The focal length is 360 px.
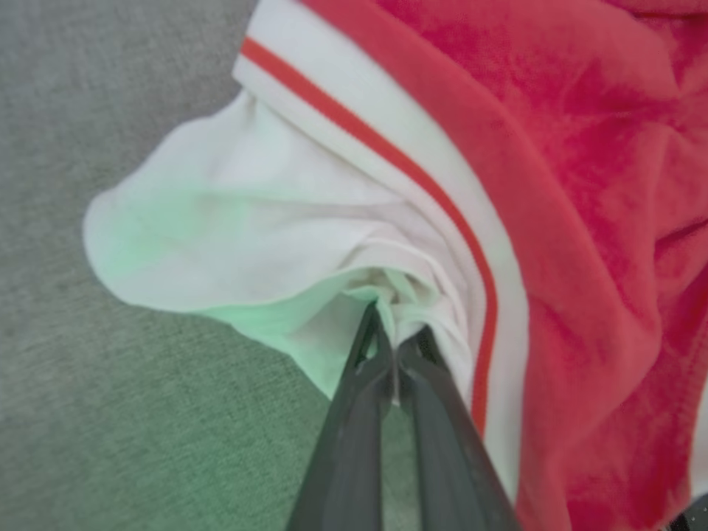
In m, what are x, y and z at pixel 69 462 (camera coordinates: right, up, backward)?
(-0.081, -0.056, -0.109)

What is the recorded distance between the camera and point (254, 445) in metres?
0.115

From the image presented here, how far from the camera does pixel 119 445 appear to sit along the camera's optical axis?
111mm

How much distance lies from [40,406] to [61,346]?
1.8 cm

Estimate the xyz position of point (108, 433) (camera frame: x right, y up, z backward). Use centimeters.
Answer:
(-7.0, -4.8, -11.1)

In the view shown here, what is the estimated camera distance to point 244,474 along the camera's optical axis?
0.114 meters

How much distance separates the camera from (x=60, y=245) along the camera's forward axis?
4.47 inches

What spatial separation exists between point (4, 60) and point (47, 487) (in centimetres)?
13.3

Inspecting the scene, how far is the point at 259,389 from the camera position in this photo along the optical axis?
0.115m

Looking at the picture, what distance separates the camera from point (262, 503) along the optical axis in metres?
0.114

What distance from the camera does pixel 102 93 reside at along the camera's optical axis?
0.392 feet

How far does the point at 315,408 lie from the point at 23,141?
12.1 cm

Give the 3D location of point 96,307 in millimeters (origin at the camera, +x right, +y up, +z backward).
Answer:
(-75, -12, -113)

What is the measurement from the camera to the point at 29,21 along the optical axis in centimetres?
12.2

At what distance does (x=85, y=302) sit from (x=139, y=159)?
4.5 cm

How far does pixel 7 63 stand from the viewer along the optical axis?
4.72 inches

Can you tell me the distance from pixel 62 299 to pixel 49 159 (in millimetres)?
43
